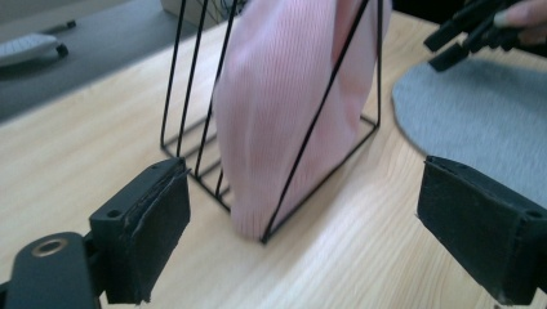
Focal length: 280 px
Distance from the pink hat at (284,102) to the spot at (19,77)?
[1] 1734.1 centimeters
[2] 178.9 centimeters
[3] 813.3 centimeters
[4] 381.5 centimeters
2
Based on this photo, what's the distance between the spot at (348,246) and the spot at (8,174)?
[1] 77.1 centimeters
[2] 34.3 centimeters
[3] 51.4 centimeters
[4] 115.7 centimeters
2
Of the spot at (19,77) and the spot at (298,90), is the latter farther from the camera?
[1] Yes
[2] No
2
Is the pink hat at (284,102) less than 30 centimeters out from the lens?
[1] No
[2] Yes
2
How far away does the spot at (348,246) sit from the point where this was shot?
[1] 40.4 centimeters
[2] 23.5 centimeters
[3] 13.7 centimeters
2
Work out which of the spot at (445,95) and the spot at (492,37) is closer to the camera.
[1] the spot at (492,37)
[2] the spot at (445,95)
1
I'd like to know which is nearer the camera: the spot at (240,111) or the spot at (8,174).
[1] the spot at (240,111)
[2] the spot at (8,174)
1
